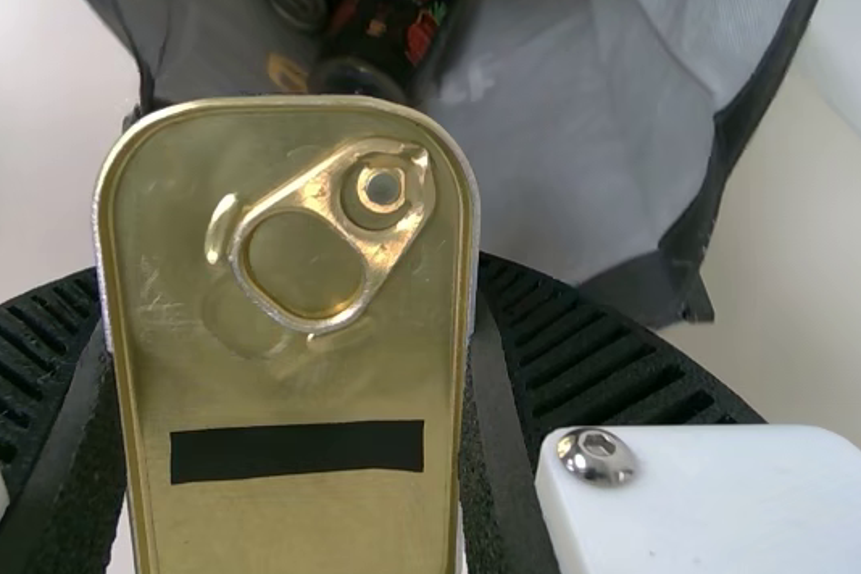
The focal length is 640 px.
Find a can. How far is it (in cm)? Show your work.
Location: (287, 252)
Edge pixels: (113, 354), (465, 354)
Size in pixels = 465 - 113 = 352 px
Real size ≈ 5.1 cm
Distance from the camera = focal length · real size / size in pixels = 640 · 5.1 / 352 = 9.3 cm
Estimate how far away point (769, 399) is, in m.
0.300
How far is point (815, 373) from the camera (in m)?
0.306
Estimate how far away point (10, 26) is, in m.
0.443
